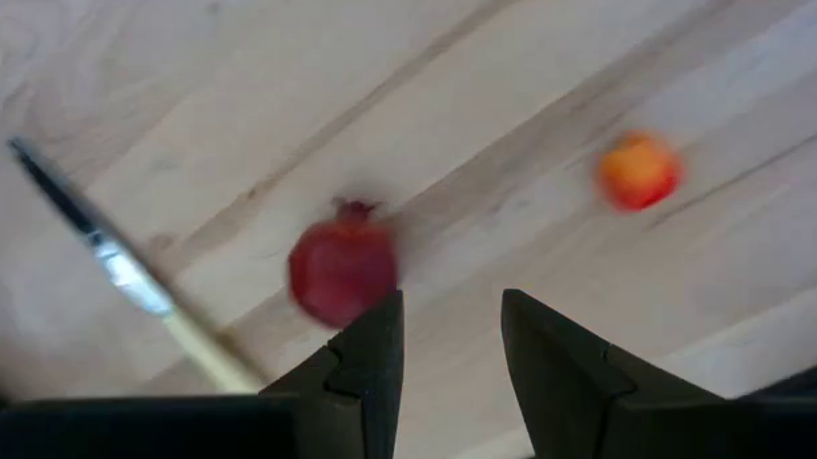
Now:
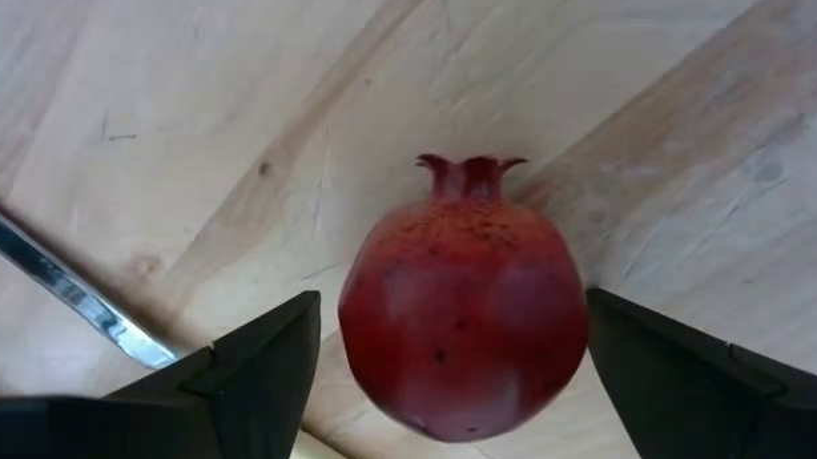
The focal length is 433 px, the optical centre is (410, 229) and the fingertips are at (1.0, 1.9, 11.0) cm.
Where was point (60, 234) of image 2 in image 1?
[115, 218]
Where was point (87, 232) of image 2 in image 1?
[131, 218]
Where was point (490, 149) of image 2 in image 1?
[370, 197]
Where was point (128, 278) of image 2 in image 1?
[150, 251]
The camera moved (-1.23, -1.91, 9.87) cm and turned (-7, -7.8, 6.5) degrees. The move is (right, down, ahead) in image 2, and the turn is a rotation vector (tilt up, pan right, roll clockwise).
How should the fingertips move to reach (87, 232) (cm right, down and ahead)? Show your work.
Match in image 1: (131, 218)
Lens distortion: small
Corrected for the turn = (131, 218) rotated by (7, 7.8, -6.5) degrees = (204, 194)
Parallax in x = 204 - 87 = 117 px
Pixels from centre = 204 - 410 = -206 px
Depth = (focal length · move right - pixels from centre · move ahead) / parallax = (433 · (-1.23) - (-206) · 9.87) / 117 = (-532.59 - (-2033.22)) / 117 = 1500.63 / 117 = 12.8 cm
Right of the camera ≈ -9.7 cm
Down from the camera ≈ 0.1 cm
From the fingertips = (right, down, depth) - fingertips = (-9.7, 0.1, 12.8) - (1.0, 1.9, 11.0) = (-10.7, -1.8, 1.8) cm
If I closed now, would that point be between the fingertips? no
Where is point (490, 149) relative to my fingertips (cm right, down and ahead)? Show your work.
Match in image 1: (370, 197)
Lens distortion: small
Corrected for the turn = (370, 197) rotated by (7, 7.8, -6.5) degrees = (422, 145)
Parallax in x = 422 - 490 = -68 px
Pixels from centre = 422 - 410 = 12 px
Depth = (focal length · move right - pixels from centre · move ahead) / parallax = (433 · (-1.23) - 12 · 9.87) / (-68) = (-532.59 - 118.44) / (-68) = -651.03 / (-68) = 9.6 cm
Right of the camera = (x - centre x) · depth / focal length = (490 - 410) · 9.6 / 433 = 1.8 cm
Down from the camera = (y - centre y) · depth / focal length = (149 - 229) · 9.6 / 433 = -1.8 cm
From the fingertips = (right, down, depth) - fingertips = (1.8, -1.8, 9.6) - (1.0, 1.9, 11.0) = (0.8, -3.7, -1.4) cm
If I closed now, would that point be between the fingertips? no
